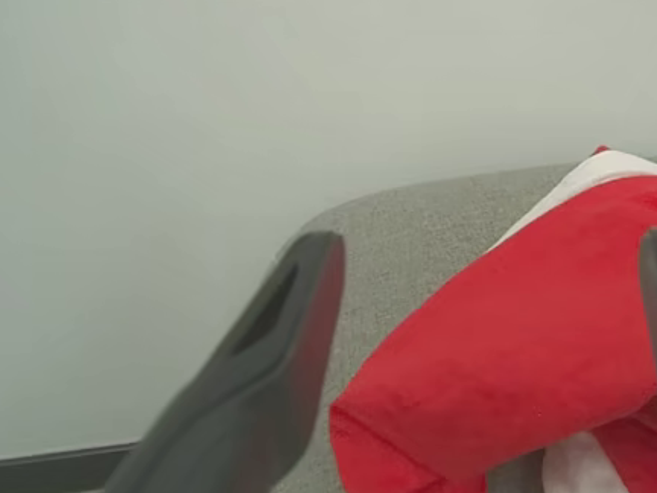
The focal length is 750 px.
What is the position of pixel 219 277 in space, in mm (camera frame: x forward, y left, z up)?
(621, 80, -23)

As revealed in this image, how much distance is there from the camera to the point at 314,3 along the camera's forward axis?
475 mm

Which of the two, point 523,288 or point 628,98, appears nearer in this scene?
point 523,288

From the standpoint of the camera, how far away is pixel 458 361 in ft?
0.741

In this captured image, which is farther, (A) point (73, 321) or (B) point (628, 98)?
(A) point (73, 321)

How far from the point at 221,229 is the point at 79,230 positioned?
0.323 feet

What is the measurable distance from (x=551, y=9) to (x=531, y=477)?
0.323 m

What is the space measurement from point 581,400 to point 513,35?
1.109 ft

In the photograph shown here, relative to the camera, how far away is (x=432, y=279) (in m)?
0.361

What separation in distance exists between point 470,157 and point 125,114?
233 millimetres

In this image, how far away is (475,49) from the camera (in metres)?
0.485

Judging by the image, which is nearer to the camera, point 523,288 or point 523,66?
point 523,288

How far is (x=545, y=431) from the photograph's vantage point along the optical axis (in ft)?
0.683

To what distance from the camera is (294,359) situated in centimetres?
9.0

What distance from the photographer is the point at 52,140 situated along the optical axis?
0.549m

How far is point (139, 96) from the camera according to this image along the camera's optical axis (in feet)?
1.721

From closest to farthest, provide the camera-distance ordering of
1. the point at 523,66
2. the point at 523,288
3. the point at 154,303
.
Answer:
the point at 523,288 < the point at 523,66 < the point at 154,303

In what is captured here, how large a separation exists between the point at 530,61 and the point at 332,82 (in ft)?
0.440

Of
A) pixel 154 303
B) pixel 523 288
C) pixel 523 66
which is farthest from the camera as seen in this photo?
pixel 154 303

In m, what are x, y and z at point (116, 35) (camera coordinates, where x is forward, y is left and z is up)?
(0.499, 0.126, 0.131)

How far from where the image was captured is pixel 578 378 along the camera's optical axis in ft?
0.655

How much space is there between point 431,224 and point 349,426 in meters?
0.179

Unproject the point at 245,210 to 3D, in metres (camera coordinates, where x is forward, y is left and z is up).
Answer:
(0.578, 0.057, 0.027)
